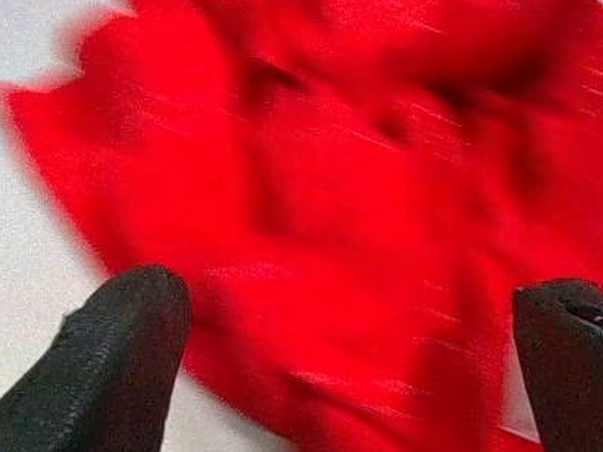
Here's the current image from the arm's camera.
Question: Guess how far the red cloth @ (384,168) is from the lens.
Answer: 18.3 cm

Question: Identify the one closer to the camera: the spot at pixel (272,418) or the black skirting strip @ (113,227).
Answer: No black skirting strip in view

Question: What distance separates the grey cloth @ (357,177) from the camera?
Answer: Grey cloth not visible

